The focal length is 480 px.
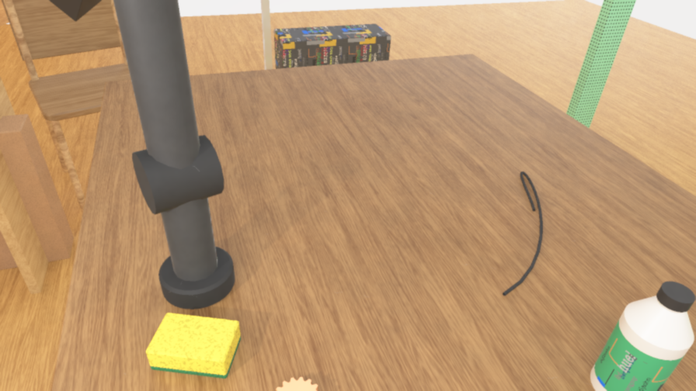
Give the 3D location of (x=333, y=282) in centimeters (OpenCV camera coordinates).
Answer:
(-2.0, 12.5, 68.7)

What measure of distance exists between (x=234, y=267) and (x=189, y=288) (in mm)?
94

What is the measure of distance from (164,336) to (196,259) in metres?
0.10

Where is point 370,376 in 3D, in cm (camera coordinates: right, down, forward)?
(2.6, 21.3, 56.5)

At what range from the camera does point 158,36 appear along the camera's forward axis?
45.1 centimetres

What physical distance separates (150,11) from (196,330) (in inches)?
13.84

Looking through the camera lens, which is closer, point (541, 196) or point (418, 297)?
point (418, 297)

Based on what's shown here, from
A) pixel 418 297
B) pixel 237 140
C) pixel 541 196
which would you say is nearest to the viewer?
pixel 418 297

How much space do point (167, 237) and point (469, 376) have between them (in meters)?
0.41

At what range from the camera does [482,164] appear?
0.97 meters

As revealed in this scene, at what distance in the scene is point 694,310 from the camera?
2.208 feet

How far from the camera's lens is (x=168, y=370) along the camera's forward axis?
557 mm

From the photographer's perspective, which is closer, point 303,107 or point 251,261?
point 251,261

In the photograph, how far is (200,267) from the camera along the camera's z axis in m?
0.62

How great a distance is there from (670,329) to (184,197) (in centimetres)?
52.7

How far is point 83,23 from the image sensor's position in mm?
2044

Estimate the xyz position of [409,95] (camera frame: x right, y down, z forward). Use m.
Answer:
(0.159, -0.258, 1.244)

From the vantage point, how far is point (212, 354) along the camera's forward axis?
54.2cm

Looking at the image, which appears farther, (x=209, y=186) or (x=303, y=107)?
(x=303, y=107)

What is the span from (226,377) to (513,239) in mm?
489

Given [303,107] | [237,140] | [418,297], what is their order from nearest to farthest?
[418,297]
[237,140]
[303,107]

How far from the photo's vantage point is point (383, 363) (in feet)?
1.91

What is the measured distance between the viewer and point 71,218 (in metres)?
2.02
